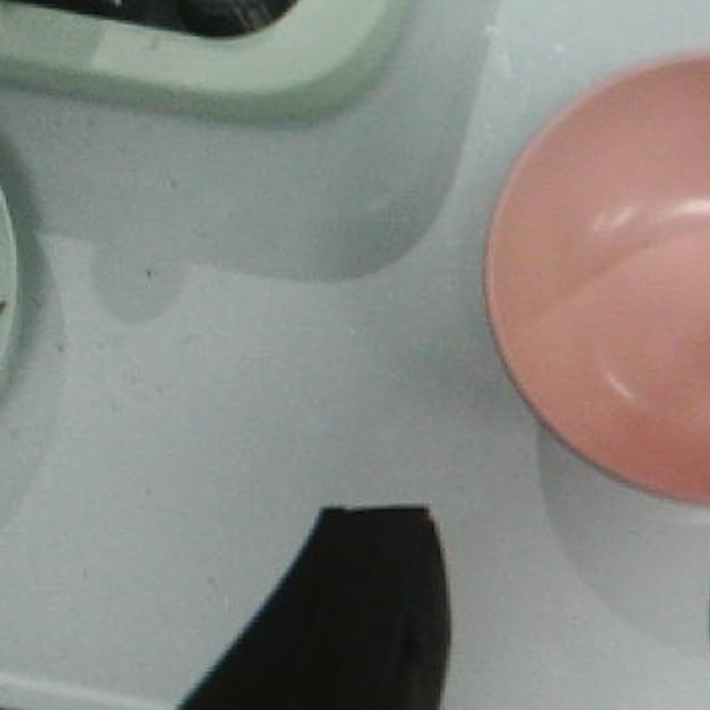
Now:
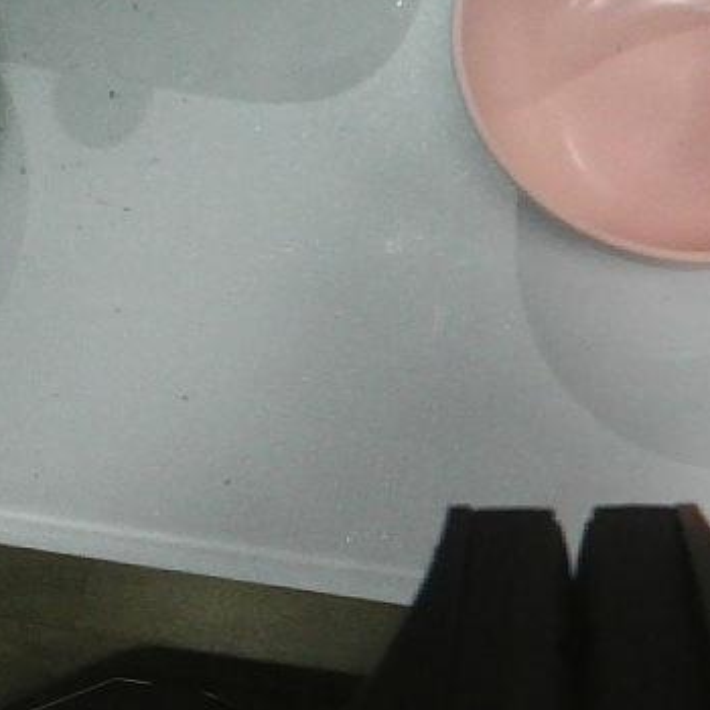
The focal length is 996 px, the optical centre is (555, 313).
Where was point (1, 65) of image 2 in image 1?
[41, 240]
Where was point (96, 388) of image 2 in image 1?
[124, 572]
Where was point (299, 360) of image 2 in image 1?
hidden
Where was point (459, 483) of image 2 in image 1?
[475, 683]
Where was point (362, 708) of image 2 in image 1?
on the gripper
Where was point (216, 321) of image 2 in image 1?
[242, 507]
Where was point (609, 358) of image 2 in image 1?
[626, 558]
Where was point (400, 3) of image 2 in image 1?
[433, 185]
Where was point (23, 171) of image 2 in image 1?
[59, 347]
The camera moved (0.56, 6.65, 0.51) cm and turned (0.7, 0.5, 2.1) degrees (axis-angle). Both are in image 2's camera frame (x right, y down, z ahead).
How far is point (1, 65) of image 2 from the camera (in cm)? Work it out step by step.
In image 1: (41, 240)
Lens distortion: small
With the camera's turn undone = (41, 240) rotated by (-0.7, -0.5, -2.1) degrees = (28, 271)
Shift in y = 271 - 65 = 206 px
Pixels from centre = 271 - 313 = -42 px
Depth = (focal length * move down - pixels from centre * move ahead) / shift = (996 * 6.65 - (-42) * 0.51) / 206 = (6623.4 - (-21.42)) / 206 = 6644.82 / 206 = 32.3 cm
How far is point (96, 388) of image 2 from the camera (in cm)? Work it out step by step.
In image 1: (124, 572)
Lens distortion: small
With the camera's turn undone = (124, 572) rotated by (-0.7, -0.5, -2.1) degrees = (122, 602)
Shift in y = 602 - 388 = 214 px
Pixels from centre = 602 - 313 = 289 px
Depth = (focal length * move down - pixels from centre * move ahead) / shift = (996 * 6.65 - 289 * 0.51) / 214 = (6623.4 - 147.39) / 214 = 6476.01 / 214 = 30.3 cm
